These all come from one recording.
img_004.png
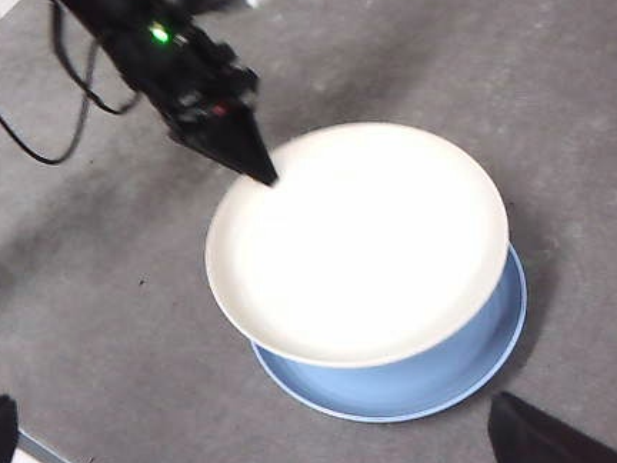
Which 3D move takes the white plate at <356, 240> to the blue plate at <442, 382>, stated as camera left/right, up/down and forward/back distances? 2.2 inches right, 3.8 inches down, 0.2 inches back.
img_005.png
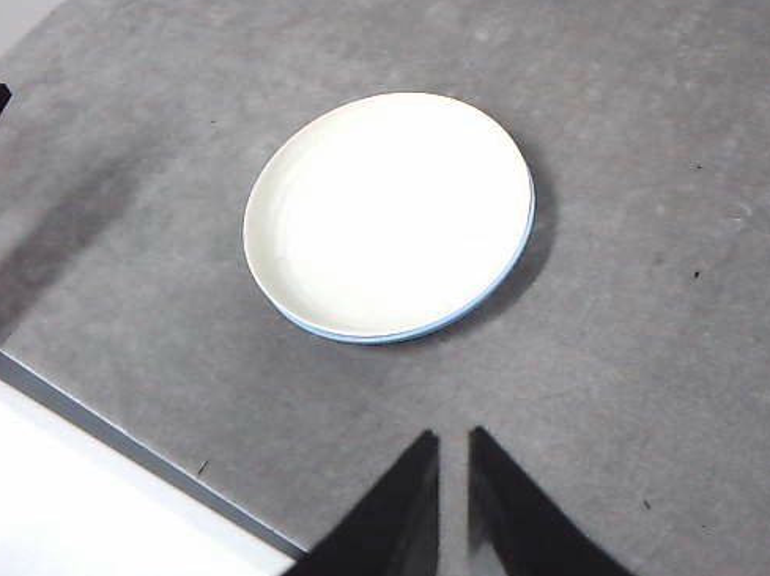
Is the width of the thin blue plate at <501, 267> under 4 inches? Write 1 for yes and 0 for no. 0
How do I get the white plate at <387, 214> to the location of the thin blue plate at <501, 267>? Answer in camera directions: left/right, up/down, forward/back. 3.0 inches right, 1.5 inches down, 2.5 inches back.
